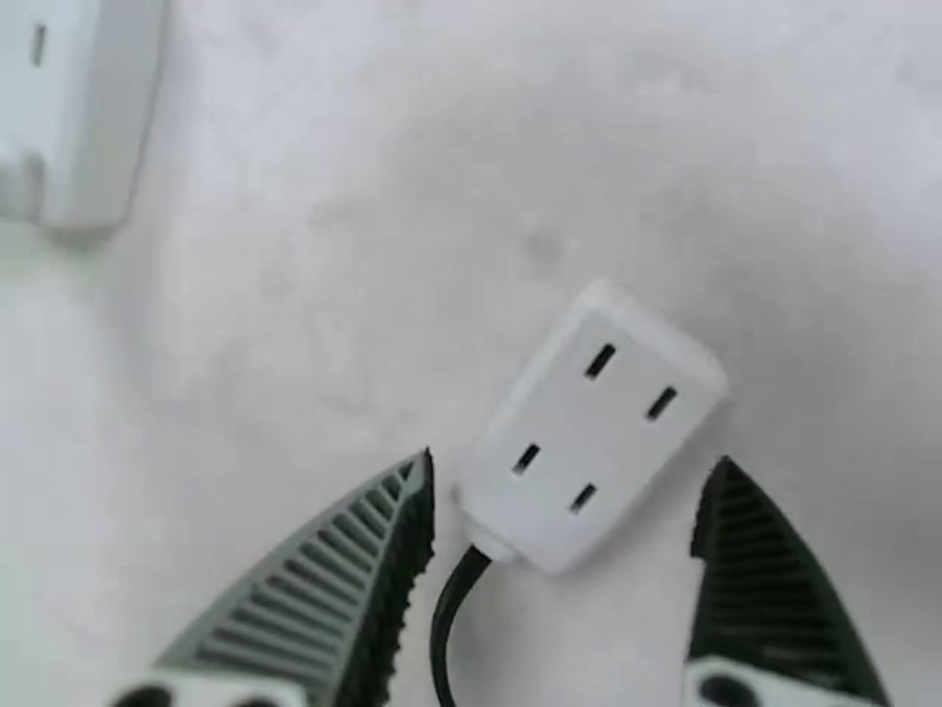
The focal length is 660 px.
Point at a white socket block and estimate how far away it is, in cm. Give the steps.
Position in the image: (590, 429)
Opposite edges: (490, 558), (668, 325)
Apparent span = sqrt((668 - 490)**2 + (558 - 325)**2) = 293 px
True span ~ 6.3 cm
Depth = focal length * true span / apparent span = 660 * 6.3 / 293 = 14.2 cm
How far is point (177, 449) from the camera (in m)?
0.159
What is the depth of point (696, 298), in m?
0.128
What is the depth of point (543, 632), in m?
0.152
